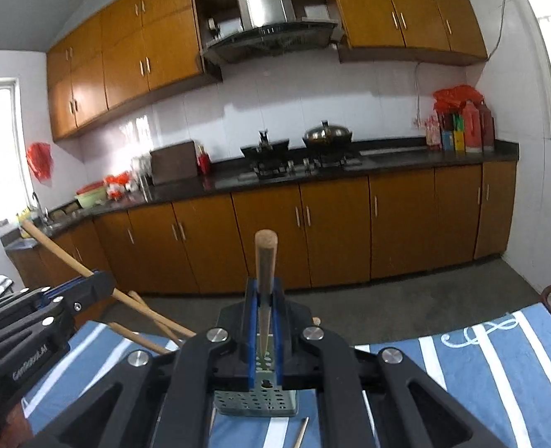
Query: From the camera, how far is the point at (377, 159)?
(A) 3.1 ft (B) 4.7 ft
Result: B
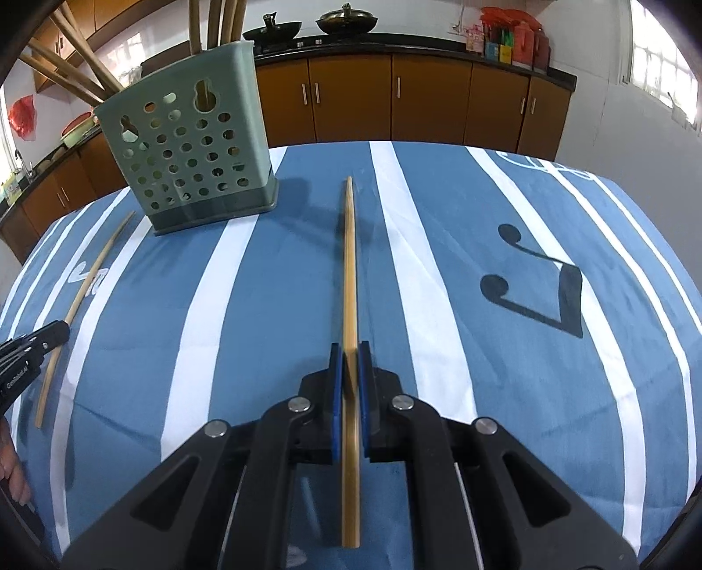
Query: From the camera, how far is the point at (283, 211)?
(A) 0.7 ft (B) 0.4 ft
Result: A
